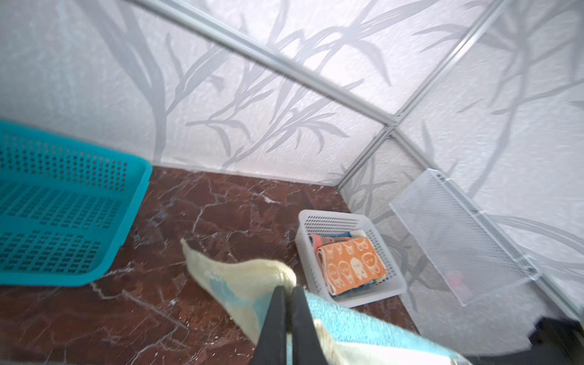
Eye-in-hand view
The folded orange towel @ (350, 265) appears at a camera distance of 65.0 cm.
The distance from the camera to the spot at pixel (170, 157) is 64.0 cm.
The vector from the folded orange towel @ (350, 265) to the spot at pixel (297, 152) has a length of 43.3 cm.
The distance from the spot at pixel (438, 182) to the spot at pixel (295, 35) is 61.1 cm.
The spot at pixel (297, 152) is at a depth of 83.1 cm.
